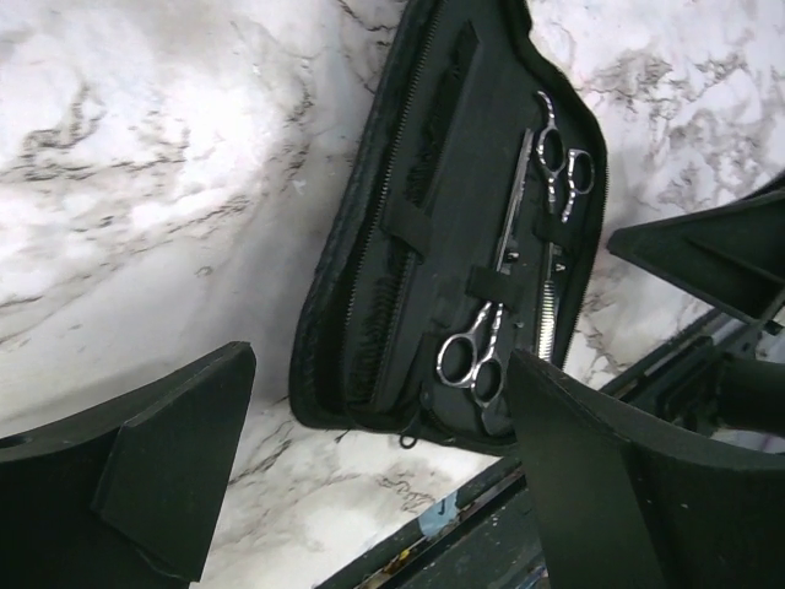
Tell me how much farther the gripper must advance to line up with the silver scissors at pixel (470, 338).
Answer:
Roughly 2.5 inches ahead of the tips.
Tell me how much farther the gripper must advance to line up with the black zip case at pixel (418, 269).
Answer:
Roughly 2.6 inches ahead of the tips.
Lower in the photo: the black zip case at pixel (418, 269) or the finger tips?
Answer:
In the photo, the finger tips appear lower than the black zip case at pixel (418, 269).
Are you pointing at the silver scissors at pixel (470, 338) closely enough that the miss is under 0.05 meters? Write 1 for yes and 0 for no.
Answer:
0
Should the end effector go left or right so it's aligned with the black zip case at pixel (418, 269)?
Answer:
I'm going with right.
